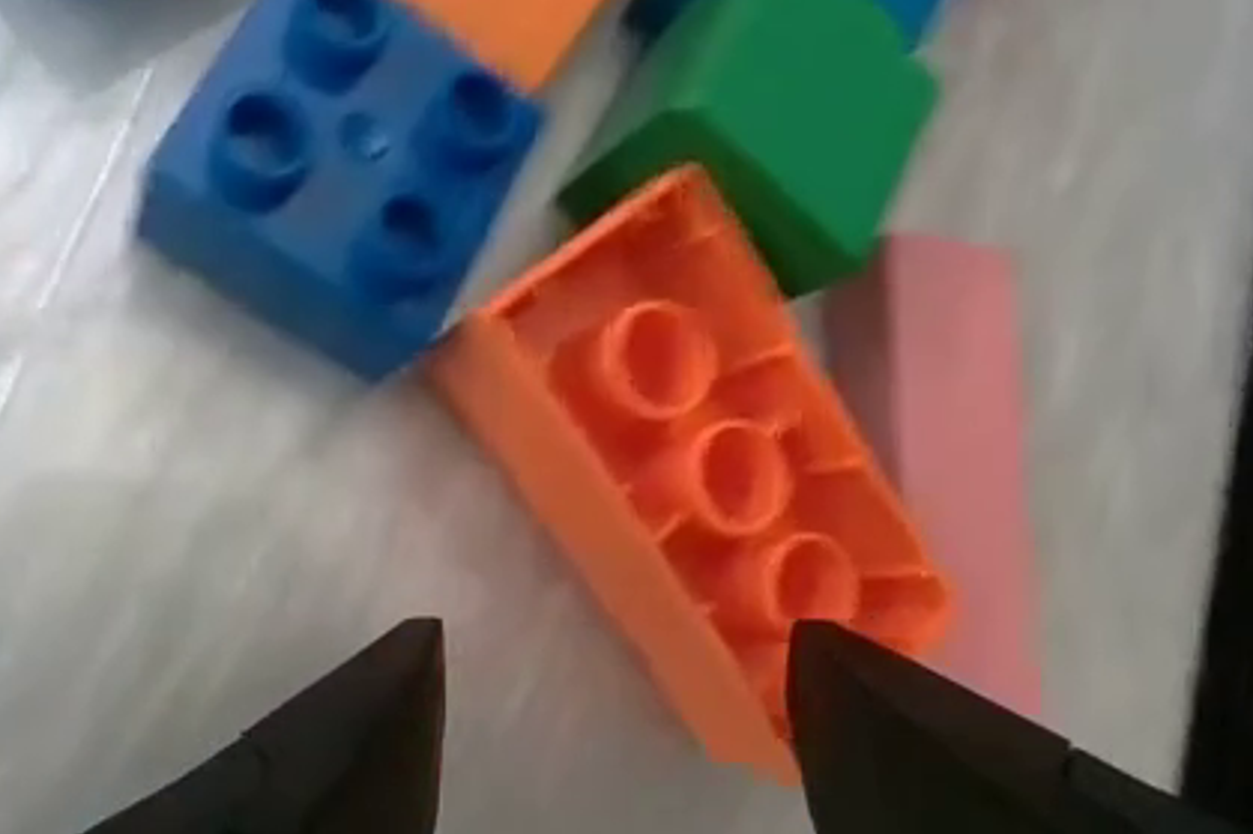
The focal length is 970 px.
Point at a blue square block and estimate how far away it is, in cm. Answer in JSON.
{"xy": [336, 115], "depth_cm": 9.8}
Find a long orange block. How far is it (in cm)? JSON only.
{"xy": [716, 500], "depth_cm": 11.2}
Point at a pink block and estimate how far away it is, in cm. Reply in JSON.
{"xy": [940, 399], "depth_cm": 13.5}
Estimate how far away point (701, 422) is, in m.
0.111
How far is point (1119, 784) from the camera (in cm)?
6.7
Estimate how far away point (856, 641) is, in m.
0.095
